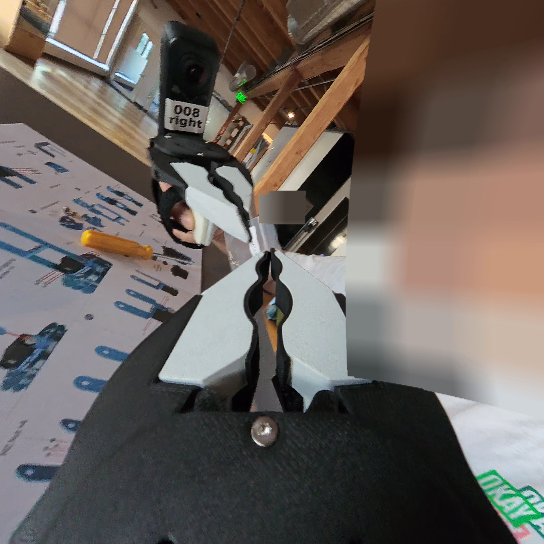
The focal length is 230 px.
Does the camera see the point at (255, 18) at a greater distance than the point at (201, 223)? Return JSON.

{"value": true}

ok so the point at (49, 188) and the point at (543, 495), which one is further away from the camera in this shot
Return JSON.

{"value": "point at (49, 188)"}

What's the distance to the point at (264, 451) from the camera position, in centimeters? Return JSON.

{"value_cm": 4.7}

